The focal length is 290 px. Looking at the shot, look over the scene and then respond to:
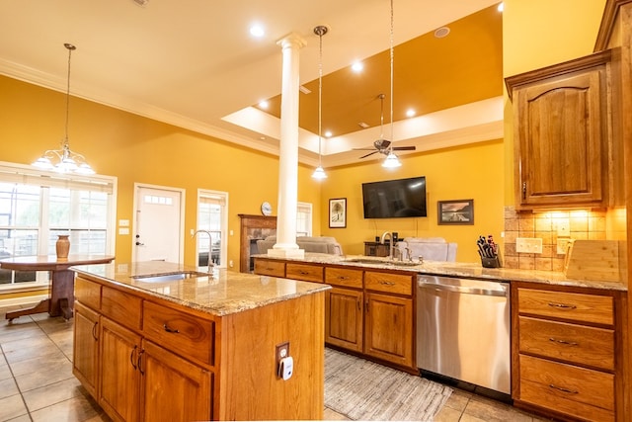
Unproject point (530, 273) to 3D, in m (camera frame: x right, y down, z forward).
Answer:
(1.61, 0.47, 2.18)

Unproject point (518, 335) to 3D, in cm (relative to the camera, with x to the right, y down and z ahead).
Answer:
(137, 84, 197)

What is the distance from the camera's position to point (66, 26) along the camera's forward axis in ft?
10.6

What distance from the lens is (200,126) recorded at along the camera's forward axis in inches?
236

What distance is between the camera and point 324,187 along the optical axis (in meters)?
8.92

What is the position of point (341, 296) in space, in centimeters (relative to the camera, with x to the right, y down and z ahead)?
(24, 82, 279)

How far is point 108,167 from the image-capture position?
15.7 feet

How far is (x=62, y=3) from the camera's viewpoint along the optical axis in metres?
2.89

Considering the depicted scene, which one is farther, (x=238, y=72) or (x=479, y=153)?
(x=479, y=153)

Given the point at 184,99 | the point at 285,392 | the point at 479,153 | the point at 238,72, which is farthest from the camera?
the point at 479,153

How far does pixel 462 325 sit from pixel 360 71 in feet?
13.2

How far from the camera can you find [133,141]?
5.09 metres

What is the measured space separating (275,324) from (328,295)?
1.68m

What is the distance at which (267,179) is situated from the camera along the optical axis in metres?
7.36

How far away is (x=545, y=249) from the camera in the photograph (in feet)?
7.63

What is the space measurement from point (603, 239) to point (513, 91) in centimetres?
126

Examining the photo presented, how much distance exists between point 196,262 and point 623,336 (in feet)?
19.9

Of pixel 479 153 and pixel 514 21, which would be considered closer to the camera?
pixel 514 21

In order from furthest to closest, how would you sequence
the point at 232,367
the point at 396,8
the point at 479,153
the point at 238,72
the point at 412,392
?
the point at 479,153
the point at 238,72
the point at 396,8
the point at 412,392
the point at 232,367

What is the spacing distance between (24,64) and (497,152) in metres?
8.11

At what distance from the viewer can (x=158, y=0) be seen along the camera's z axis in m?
2.87

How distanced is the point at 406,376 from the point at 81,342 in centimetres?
244

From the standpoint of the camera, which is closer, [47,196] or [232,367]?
[232,367]
